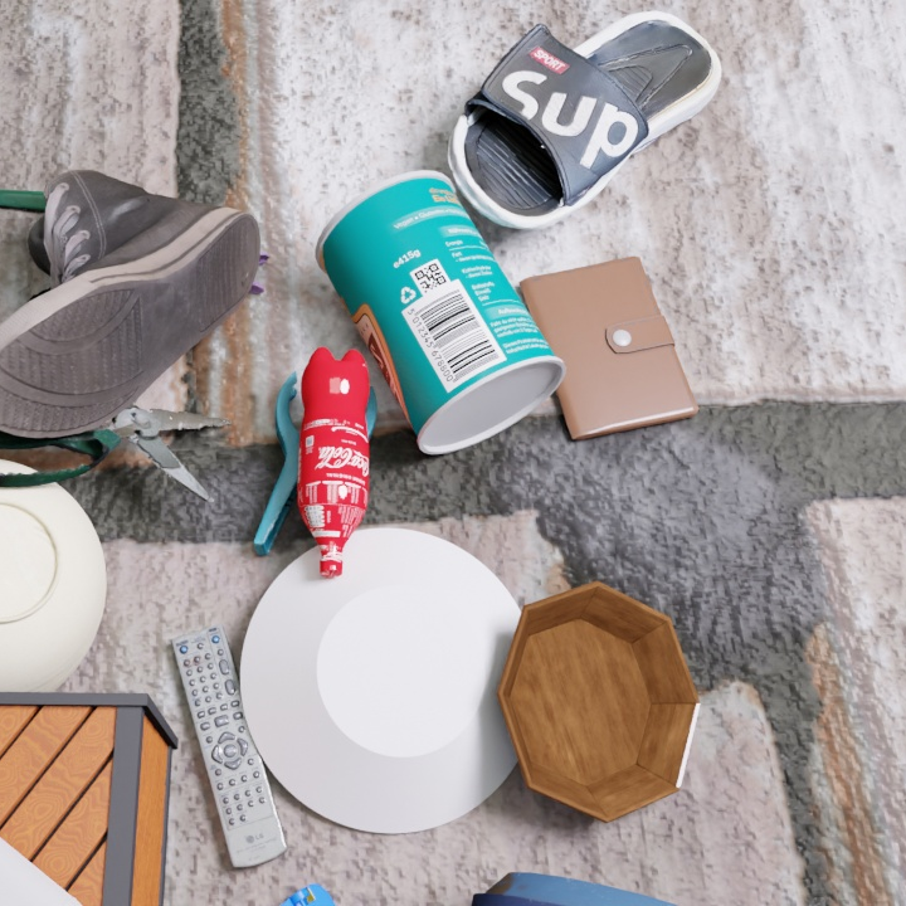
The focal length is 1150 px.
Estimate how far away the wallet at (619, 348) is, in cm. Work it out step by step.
Edge pixels: (583, 266), (638, 428)
Real size parallel to the image plane ≈ 11.2 cm
Size in the image = √((638 - 583)² + (428 - 266)²) = 171 px
Distance = focal length × real size / size in the image = 1150 × 11.2 / 171 = 75.3 cm
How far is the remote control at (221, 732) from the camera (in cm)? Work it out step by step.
Edge pixels: (197, 631), (261, 864)
Real size parallel to the image plane ≈ 13.8 cm
Size in the image = √((261 - 197)² + (864 - 631)²) = 242 px
Distance = focal length × real size / size in the image = 1150 × 13.8 / 242 = 65.6 cm
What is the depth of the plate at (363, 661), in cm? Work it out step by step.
Edge pixels: (380, 526), (380, 834)
Real size parallel to the image plane ≈ 17.4 cm
Size in the image = 834 - 526 = 308 px
Distance = focal length × real size / size in the image = 1150 × 17.4 / 308 = 65.0 cm
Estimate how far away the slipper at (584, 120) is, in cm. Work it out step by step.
Edge pixels: (463, 196), (682, 20)
Real size parallel to the image plane ≈ 19.0 cm
Size in the image = √((682 - 463)² + (196 - 20)²) = 281 px
Distance = focal length × real size / size in the image = 1150 × 19.0 / 281 = 77.8 cm
